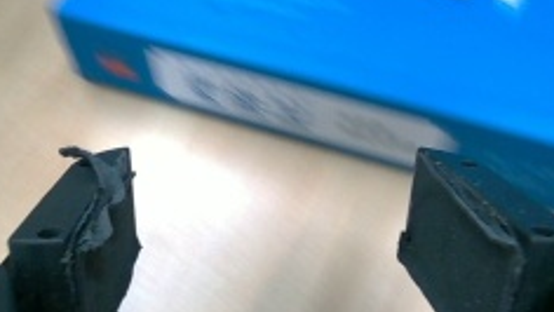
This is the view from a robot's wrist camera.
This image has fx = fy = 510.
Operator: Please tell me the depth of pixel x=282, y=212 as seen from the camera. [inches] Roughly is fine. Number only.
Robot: 6
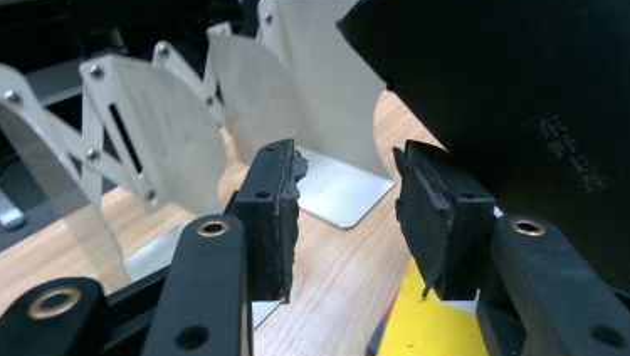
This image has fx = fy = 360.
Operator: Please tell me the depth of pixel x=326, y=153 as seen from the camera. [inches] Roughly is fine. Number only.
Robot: 16
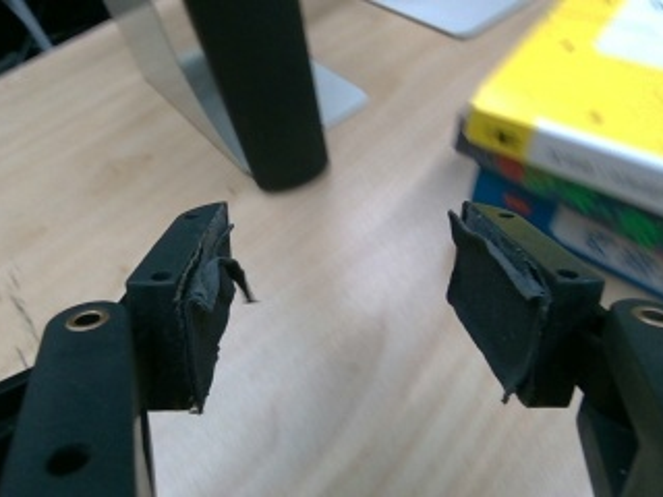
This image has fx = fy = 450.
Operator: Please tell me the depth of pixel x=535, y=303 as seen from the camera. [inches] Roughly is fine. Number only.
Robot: 3
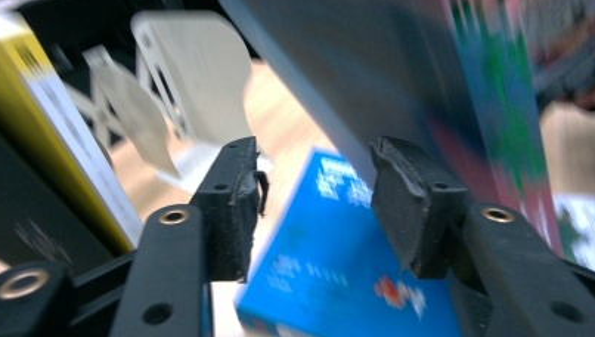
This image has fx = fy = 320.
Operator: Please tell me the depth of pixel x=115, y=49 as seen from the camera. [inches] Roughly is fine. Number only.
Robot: 66
